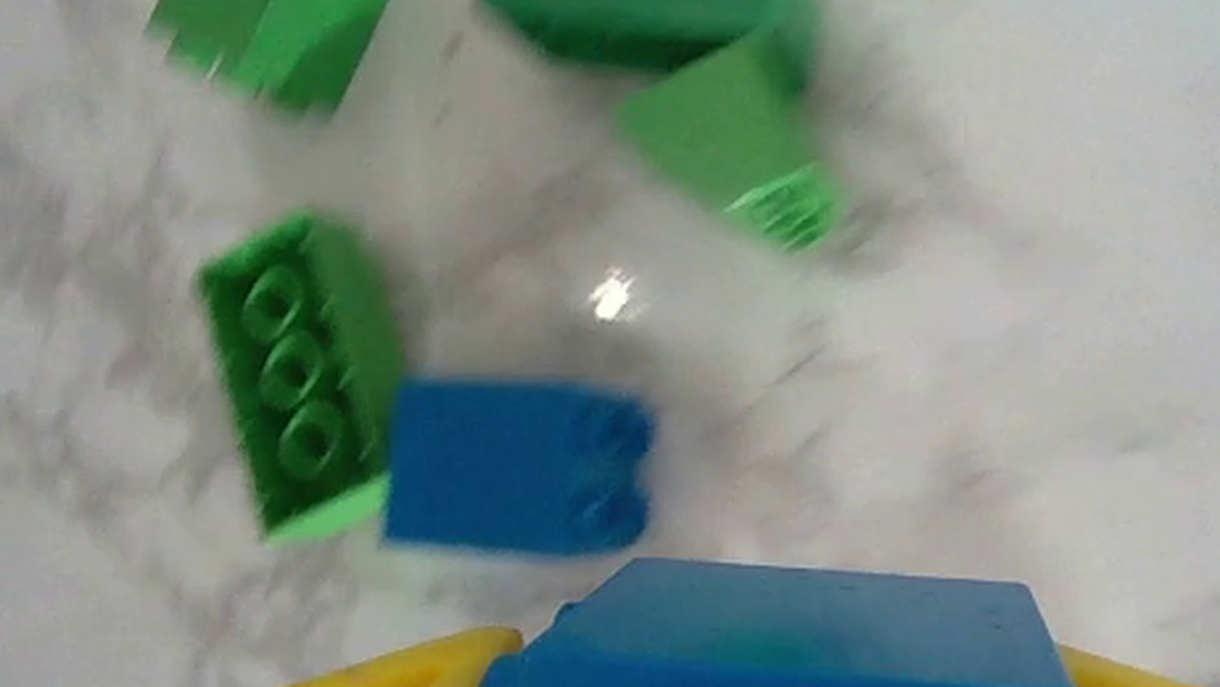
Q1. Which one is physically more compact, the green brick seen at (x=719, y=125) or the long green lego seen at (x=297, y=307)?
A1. The green brick

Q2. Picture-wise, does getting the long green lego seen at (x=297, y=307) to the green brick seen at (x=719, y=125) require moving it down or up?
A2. Up

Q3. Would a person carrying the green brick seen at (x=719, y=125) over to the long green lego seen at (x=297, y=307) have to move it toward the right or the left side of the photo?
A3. Left

